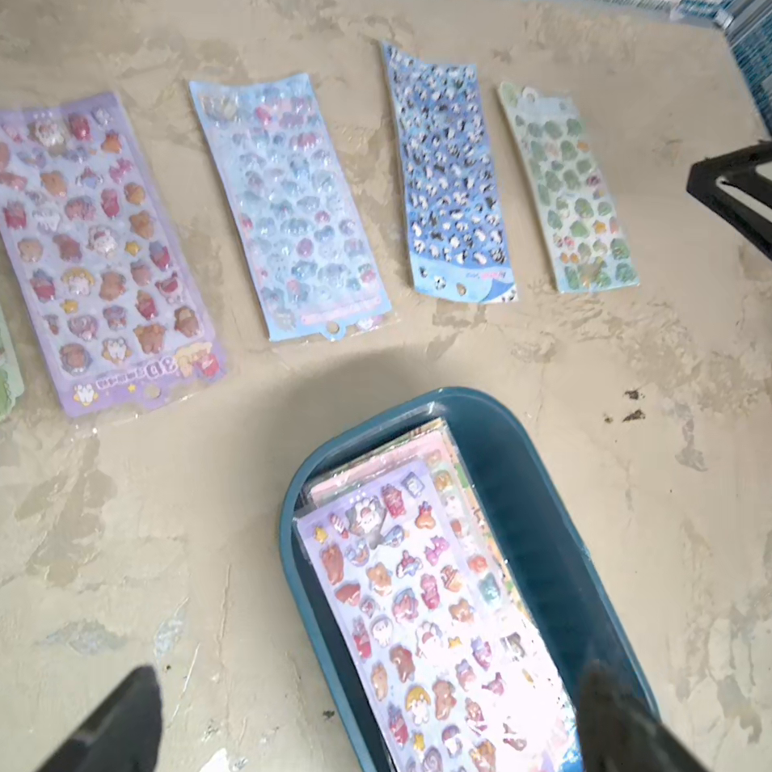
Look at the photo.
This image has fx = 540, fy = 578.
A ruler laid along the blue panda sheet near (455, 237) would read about 21.4 cm.
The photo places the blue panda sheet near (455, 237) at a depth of 43.6 cm.
